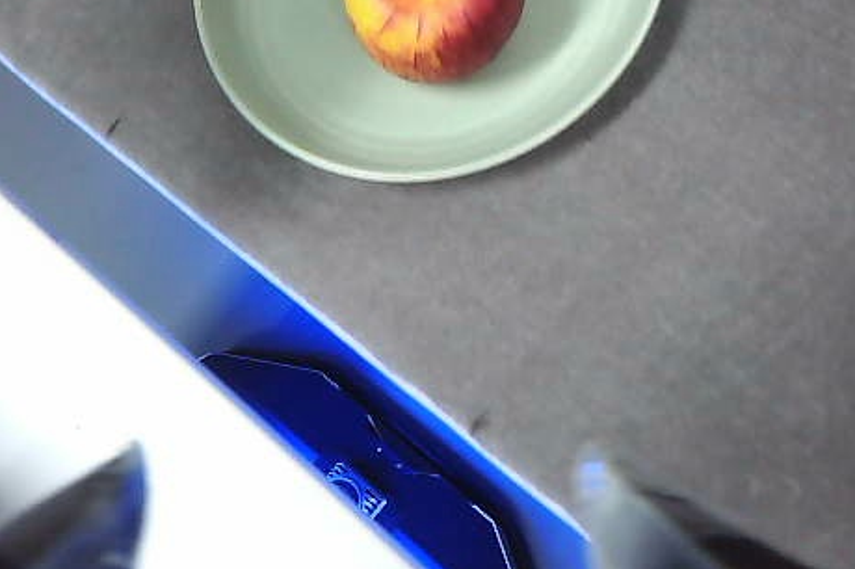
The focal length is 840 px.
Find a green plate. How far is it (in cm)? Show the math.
Pixel: (289, 60)
Edges: (197, 23), (649, 23)
Apparent size = 649 - 197 = 452 px
Physical size ≈ 19.2 cm
Distance = focal length * physical size / apparent size = 840 * 19.2 / 452 = 35.7 cm
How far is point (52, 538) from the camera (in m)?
0.10
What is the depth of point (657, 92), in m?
0.35
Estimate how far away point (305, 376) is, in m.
1.05
